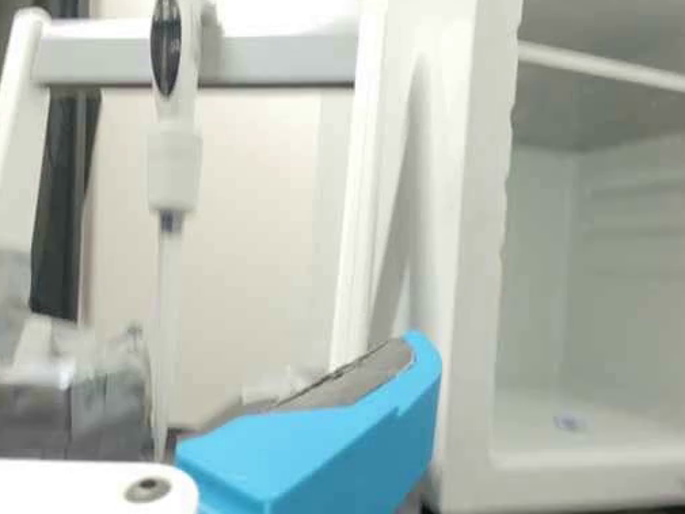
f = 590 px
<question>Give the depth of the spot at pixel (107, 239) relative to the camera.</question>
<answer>4.7 feet.</answer>
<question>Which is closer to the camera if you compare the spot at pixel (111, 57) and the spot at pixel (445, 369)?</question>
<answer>The spot at pixel (445, 369).</answer>
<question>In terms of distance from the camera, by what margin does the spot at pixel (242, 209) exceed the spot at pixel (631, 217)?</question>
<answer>2.4 feet.</answer>
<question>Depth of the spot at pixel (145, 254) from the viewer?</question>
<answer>4.6 feet.</answer>
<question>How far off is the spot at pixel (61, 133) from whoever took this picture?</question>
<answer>4.5 feet.</answer>
